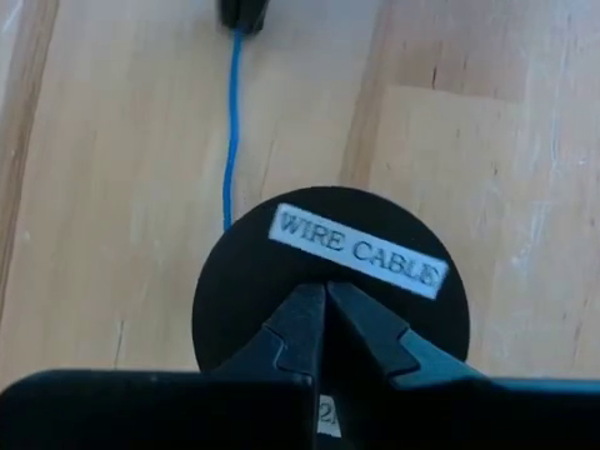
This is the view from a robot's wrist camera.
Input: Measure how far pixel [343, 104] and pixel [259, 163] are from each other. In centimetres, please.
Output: 3.4 centimetres
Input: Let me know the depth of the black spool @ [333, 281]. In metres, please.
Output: 0.101 metres
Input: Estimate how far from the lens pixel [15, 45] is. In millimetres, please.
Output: 139 millimetres
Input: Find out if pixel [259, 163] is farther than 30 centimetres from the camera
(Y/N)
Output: N
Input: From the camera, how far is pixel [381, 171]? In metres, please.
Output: 0.134 metres
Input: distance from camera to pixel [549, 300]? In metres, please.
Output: 0.130 metres
